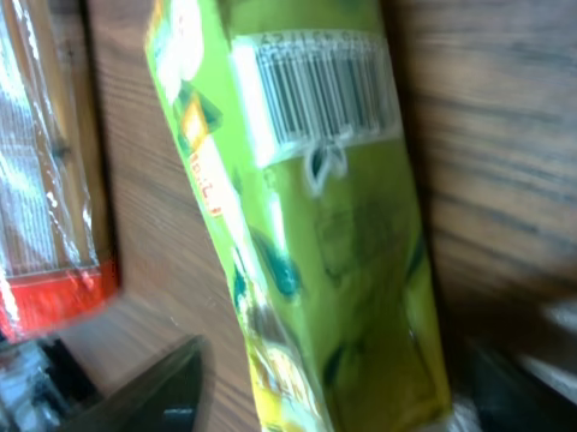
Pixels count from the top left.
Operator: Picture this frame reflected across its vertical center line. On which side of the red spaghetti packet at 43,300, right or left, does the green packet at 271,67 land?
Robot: Left
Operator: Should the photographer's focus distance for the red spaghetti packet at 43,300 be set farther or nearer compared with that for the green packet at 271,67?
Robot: Farther
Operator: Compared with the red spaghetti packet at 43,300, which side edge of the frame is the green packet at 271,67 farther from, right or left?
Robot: Left
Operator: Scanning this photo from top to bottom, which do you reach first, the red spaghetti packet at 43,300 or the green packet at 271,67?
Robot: The green packet
